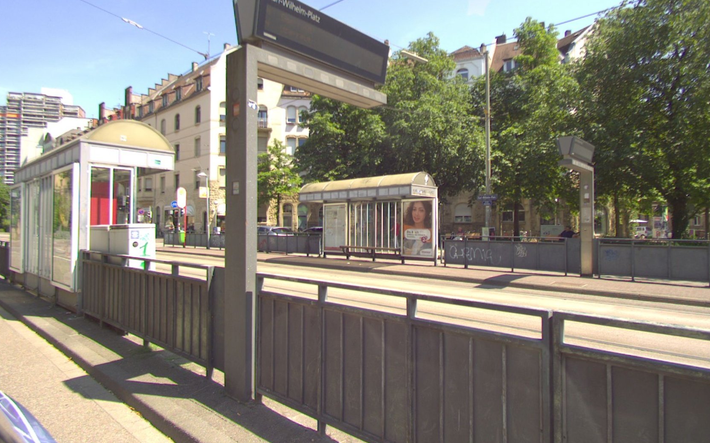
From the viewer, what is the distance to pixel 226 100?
3.33 meters

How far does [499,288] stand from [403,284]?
90.3 inches

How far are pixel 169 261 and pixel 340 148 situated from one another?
94.3ft

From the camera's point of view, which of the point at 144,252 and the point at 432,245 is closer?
the point at 144,252

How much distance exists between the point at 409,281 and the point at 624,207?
31.2 meters

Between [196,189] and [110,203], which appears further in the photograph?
[196,189]

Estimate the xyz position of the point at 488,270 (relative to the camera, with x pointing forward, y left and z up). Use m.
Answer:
(12.58, -3.97, -1.40)

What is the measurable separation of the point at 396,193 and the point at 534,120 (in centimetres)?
1149

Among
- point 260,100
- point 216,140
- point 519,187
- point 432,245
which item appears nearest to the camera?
point 260,100

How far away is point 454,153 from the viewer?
22.0 meters

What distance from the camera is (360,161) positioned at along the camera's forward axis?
28.6 m

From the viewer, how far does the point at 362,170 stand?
27190mm

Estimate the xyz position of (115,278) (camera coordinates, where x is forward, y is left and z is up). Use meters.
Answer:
(5.30, 2.95, -0.68)

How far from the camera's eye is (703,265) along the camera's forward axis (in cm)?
886

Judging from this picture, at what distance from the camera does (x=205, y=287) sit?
10251mm

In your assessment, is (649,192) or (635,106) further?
(649,192)

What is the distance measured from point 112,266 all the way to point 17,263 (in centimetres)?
562

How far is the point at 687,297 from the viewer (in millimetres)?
7563

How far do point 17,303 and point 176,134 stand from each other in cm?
4579

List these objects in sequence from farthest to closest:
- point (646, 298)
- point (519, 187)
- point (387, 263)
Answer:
1. point (519, 187)
2. point (387, 263)
3. point (646, 298)

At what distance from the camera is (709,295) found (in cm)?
766

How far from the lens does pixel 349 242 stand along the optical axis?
1598 centimetres

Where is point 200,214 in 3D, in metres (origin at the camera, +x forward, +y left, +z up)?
(45.21, 16.40, 0.72)
